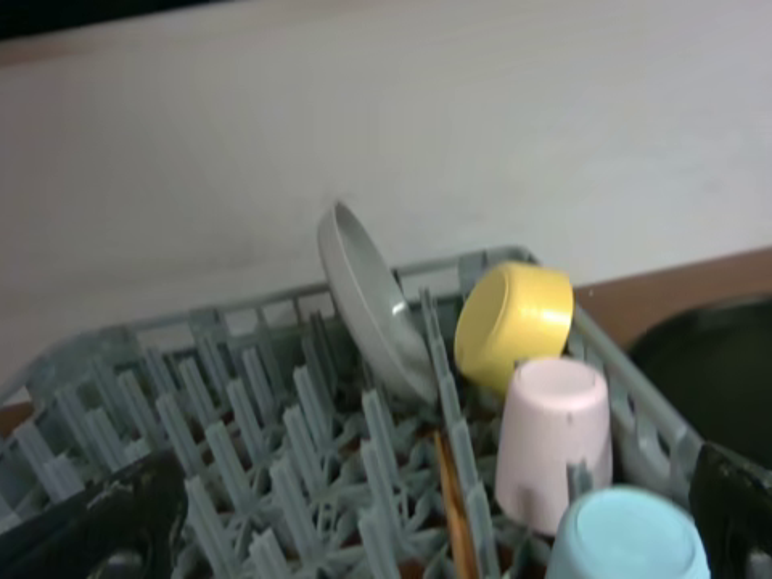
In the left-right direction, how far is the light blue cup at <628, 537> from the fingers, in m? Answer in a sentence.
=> The left-right offset of the light blue cup at <628, 537> with respect to the end effector is 0.072 metres to the right.
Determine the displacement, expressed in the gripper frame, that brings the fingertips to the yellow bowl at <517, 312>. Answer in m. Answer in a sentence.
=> Using the gripper's own axes, the move from the fingertips to the yellow bowl at <517, 312> is 0.055 metres to the right, 0.111 metres down and 0.267 metres forward.
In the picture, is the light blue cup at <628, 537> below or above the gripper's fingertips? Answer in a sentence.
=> In the picture, the light blue cup at <628, 537> is below the gripper's fingertips.
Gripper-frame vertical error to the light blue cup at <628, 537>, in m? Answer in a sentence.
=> For the arm to point straight at the light blue cup at <628, 537>, its up/down shift in the gripper's frame is 0.100 metres down.
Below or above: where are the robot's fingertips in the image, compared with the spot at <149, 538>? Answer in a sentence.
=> The robot's fingertips appear above the spot at <149, 538> in the image.
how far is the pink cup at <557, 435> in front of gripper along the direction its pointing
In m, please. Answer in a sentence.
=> Looking down the gripper's axis, the fingertips are behind the pink cup at <557, 435> by 0.151 metres.
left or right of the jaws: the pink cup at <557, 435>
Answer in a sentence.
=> In the photo, the pink cup at <557, 435> is found to the right of the gripper.
